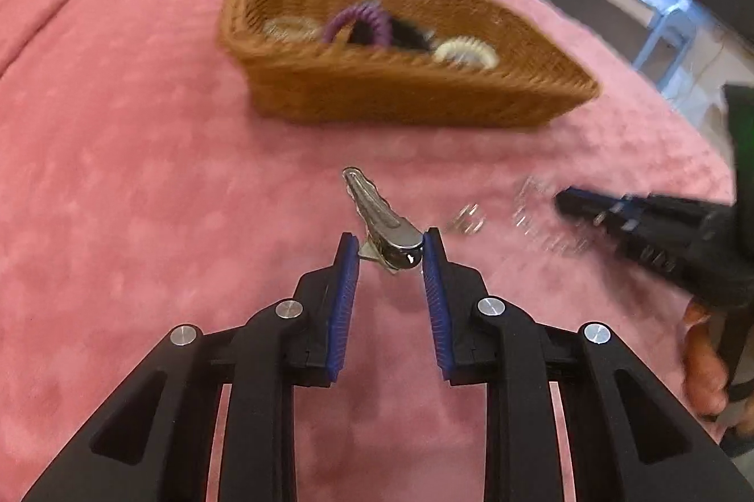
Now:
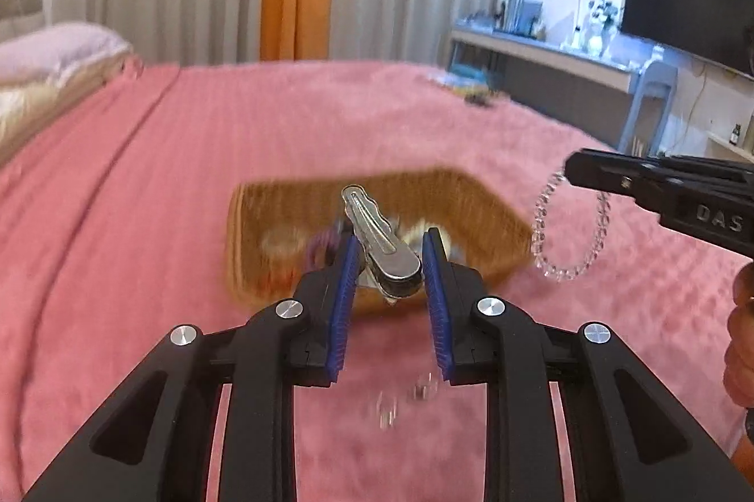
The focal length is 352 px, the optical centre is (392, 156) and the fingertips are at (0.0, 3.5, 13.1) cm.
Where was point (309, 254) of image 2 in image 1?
[325, 37]
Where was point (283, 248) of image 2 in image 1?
[291, 33]
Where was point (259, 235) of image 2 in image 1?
[264, 19]
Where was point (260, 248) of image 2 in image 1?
[264, 30]
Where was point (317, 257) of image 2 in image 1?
[339, 34]
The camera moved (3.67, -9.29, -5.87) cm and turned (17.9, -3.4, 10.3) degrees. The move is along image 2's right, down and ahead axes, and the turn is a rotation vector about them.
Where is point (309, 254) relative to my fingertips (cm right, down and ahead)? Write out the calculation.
In image 1: (325, 37)
Lens distortion: too large to triangulate
Estimated depth ≈ 30.7 cm
Right of the camera ≈ -7.6 cm
Down from the camera ≈ 9.1 cm
From the fingertips = (right, down, depth) − fingertips = (-7.6, 9.1, 30.7) − (0.0, 3.5, 13.1) = (-7.6, 5.6, 17.6) cm
Is that point where the fingertips would close? no
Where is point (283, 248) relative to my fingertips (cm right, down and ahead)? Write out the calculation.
In image 1: (291, 33)
Lens distortion: too large to triangulate
Estimated depth ≈ 35.3 cm
Right of the camera ≈ -11.6 cm
Down from the camera ≈ 9.8 cm
From the fingertips = (right, down, depth) − fingertips = (-11.6, 9.8, 35.3) − (0.0, 3.5, 13.1) = (-11.6, 6.3, 22.2) cm
Is that point where the fingertips would close? no
